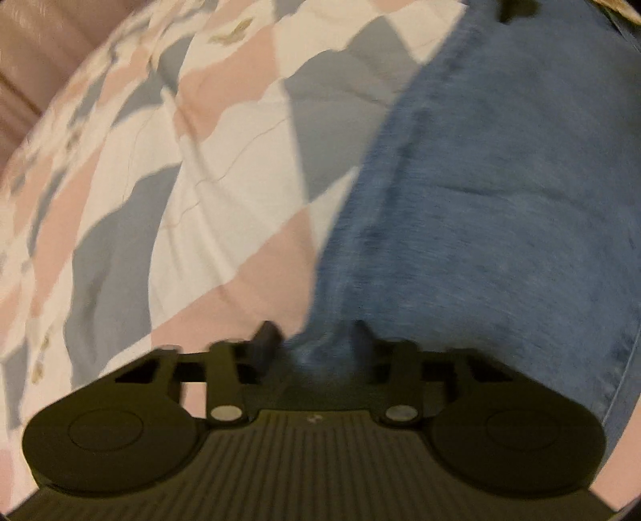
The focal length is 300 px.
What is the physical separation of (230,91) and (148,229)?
14.5cm

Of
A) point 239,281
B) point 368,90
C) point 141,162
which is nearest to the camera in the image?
point 239,281

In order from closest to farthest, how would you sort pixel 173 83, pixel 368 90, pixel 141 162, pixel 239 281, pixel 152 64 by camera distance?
pixel 239 281 → pixel 368 90 → pixel 141 162 → pixel 173 83 → pixel 152 64

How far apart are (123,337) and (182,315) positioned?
0.07m

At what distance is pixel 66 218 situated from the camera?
25.4 cm

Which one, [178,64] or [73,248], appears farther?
[178,64]

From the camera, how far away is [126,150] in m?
0.24

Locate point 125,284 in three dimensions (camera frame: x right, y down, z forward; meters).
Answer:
(-0.141, 0.021, 0.190)

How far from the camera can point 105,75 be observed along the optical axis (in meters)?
0.41

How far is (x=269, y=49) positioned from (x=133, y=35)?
58.7cm

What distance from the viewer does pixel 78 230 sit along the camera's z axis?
233mm

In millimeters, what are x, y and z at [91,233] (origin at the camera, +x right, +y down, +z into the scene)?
(-209, -21, 222)

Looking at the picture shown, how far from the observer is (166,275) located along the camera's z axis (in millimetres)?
179

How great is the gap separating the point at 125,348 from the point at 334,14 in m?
0.37

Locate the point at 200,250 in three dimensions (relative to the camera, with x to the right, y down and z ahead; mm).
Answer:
(-69, -3, 173)

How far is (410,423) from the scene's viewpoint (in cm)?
5.6

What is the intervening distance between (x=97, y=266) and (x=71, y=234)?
3.35 inches

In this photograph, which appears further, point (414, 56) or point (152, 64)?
point (152, 64)

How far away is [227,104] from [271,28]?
146 millimetres

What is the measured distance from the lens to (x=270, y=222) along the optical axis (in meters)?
0.16

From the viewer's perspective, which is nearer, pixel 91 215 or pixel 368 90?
pixel 368 90

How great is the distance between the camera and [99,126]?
310 mm

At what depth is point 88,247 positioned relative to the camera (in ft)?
0.71
